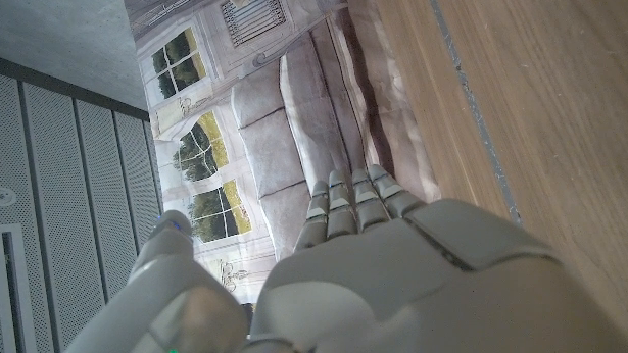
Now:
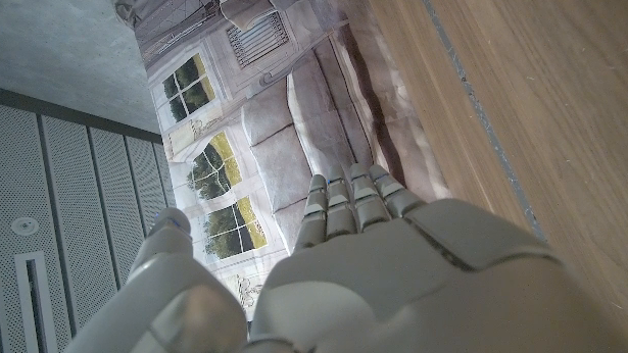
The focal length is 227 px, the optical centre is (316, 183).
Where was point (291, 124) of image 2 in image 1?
[282, 108]
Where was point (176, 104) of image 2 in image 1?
[164, 80]
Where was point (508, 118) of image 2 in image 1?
[499, 110]
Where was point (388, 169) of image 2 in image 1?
[379, 161]
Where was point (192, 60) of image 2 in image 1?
[183, 34]
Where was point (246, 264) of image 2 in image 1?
[230, 249]
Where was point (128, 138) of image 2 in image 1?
[117, 114]
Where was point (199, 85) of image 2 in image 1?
[190, 61]
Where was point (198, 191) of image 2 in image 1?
[184, 171]
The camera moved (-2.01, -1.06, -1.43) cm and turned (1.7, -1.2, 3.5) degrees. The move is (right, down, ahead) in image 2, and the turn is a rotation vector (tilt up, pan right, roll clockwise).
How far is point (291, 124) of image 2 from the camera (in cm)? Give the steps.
In image 1: (282, 108)
Lens distortion: small
Corrected for the turn = (282, 108) rotated by (-1.7, 1.2, -3.5) degrees = (283, 118)
Disparity in x = 283 − 291 = -8 px, too small to triangulate
Depth by eye ≈ 61.6 cm
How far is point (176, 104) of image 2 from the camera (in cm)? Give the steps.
In image 1: (164, 80)
Lens distortion: small, but non-square pixels can throw off triangulation
Depth by eye ≈ 82.5 cm
